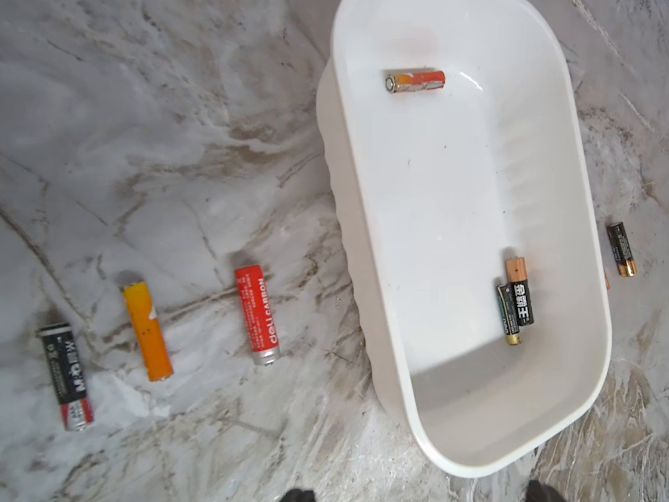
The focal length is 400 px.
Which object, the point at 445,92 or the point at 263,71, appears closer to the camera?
the point at 263,71

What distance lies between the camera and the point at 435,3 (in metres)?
0.225

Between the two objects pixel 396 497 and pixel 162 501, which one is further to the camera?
pixel 396 497

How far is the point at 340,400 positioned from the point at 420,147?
0.535ft

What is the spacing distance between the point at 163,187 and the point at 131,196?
0.046ft

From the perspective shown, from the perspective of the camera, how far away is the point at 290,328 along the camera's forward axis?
0.235 m

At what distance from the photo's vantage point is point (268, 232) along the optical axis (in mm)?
238

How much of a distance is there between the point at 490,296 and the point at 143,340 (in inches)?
8.38

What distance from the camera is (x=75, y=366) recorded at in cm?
19.8

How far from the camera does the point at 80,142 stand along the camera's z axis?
0.215 m

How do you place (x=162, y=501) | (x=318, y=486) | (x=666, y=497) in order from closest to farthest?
(x=162, y=501) < (x=318, y=486) < (x=666, y=497)

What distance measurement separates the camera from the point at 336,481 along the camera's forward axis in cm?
23.4

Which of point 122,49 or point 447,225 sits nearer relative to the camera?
point 122,49

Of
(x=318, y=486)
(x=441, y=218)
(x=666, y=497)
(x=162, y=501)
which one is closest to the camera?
(x=162, y=501)

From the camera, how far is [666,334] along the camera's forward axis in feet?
1.168

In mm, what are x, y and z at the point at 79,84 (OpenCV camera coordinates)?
(-110, -69, 218)

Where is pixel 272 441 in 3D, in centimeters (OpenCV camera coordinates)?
(-3.1, 9.7, 22.5)

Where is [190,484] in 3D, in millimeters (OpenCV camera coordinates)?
(-68, 108, 212)

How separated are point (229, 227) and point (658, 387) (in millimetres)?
424

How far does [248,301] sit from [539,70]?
22.0 centimetres

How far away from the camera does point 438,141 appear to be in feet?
0.914

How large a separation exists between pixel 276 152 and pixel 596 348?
0.767 ft

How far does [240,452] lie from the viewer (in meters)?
0.220
